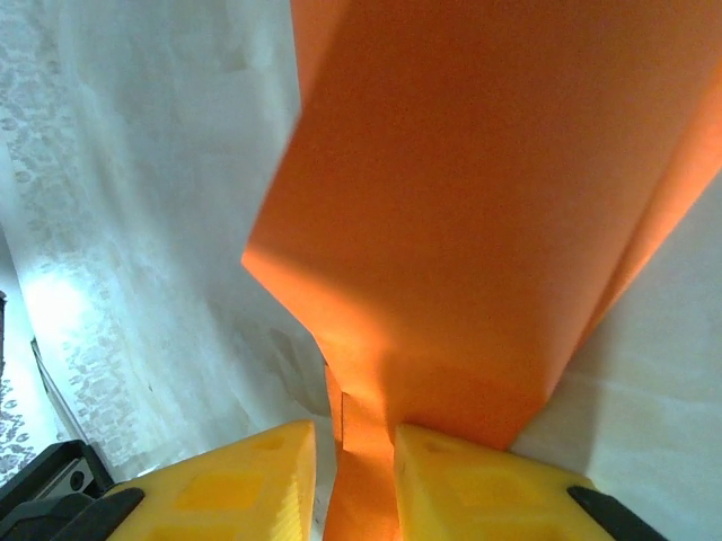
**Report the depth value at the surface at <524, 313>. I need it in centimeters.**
about 6.4cm

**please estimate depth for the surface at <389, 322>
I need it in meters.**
about 0.080m

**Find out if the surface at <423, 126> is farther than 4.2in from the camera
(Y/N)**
N

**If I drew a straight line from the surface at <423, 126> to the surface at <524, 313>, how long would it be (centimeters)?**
about 3.1cm

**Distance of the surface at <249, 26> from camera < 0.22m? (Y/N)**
Y

